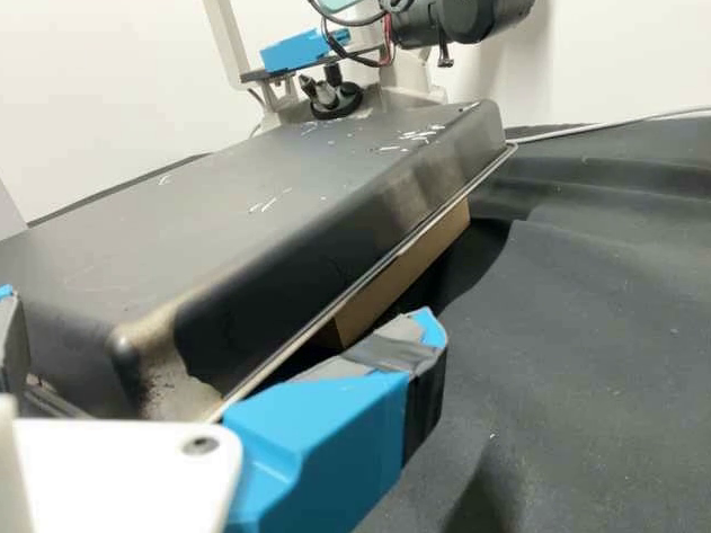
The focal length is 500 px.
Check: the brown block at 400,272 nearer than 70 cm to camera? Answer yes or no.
yes
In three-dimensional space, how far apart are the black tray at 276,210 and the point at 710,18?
about 56.5 cm
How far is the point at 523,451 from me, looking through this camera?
about 23.5 cm
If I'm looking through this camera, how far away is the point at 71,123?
about 110.7 cm
